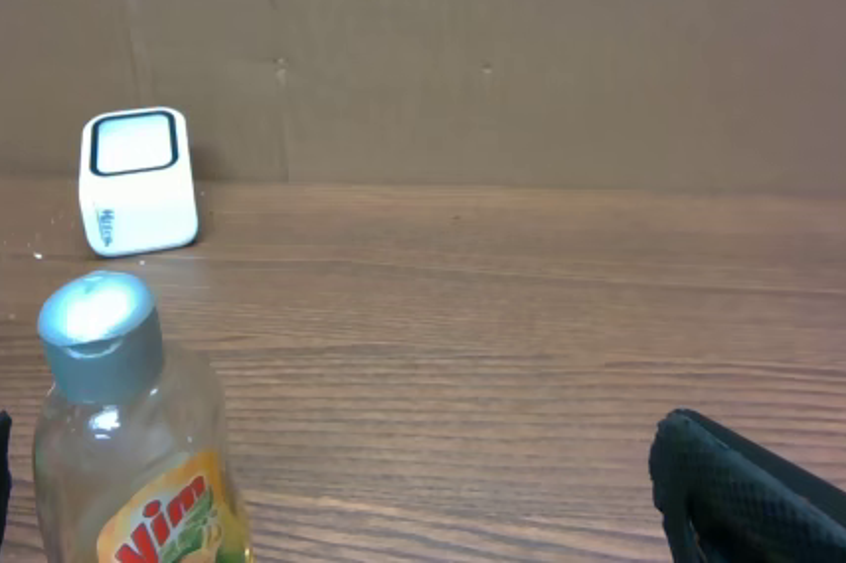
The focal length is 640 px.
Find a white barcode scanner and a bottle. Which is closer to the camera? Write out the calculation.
White barcode scanner: pixel (139, 210), depth ≈ 51.2 cm
Bottle: pixel (139, 504), depth ≈ 17.9 cm
Depths: 17.9 < 51.2
Answer: bottle
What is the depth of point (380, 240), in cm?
53.3
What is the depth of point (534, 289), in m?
0.458
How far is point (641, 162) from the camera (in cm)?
58.8
